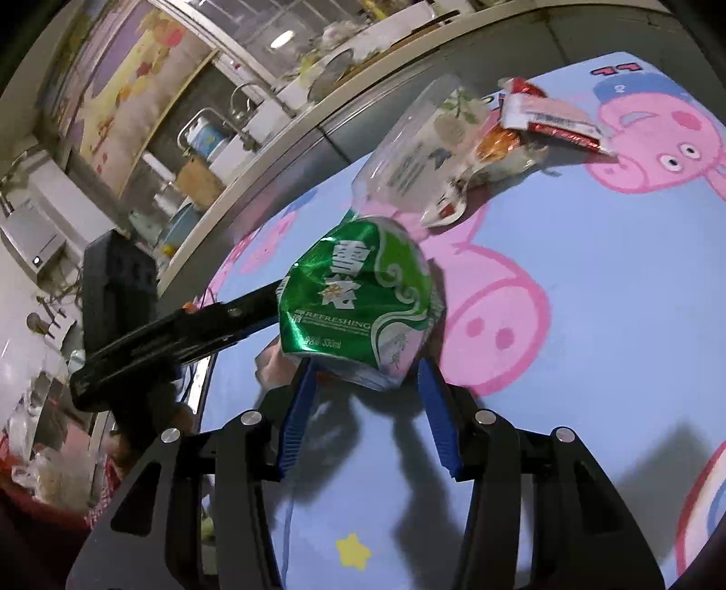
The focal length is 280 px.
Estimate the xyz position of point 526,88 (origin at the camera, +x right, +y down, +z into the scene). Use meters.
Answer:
(0.134, -0.173, 0.154)

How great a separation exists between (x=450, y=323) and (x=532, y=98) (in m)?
0.19

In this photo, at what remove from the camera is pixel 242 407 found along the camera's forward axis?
0.869 feet

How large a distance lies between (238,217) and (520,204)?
2.619 ft

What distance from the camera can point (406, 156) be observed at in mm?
182

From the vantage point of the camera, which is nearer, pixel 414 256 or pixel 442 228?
pixel 414 256

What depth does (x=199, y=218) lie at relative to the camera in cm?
119.8

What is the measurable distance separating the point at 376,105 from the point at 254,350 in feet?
2.02

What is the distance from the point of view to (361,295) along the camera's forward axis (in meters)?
0.13

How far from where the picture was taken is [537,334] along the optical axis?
117 millimetres

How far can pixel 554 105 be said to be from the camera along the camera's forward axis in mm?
136

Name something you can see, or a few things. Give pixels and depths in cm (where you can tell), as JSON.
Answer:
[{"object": "crushed green can", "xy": [363, 304], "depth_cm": 13.0}, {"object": "blue cartoon-pig tablecloth", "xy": [612, 281]}]

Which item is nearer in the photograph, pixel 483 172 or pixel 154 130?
pixel 483 172

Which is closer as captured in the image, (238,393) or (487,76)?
(238,393)

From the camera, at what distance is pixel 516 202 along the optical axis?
166 mm

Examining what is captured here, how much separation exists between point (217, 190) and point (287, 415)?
4.638ft

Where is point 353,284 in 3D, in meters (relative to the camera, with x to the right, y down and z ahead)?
(-0.006, -0.006, 0.133)

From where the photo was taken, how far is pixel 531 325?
0.12 m
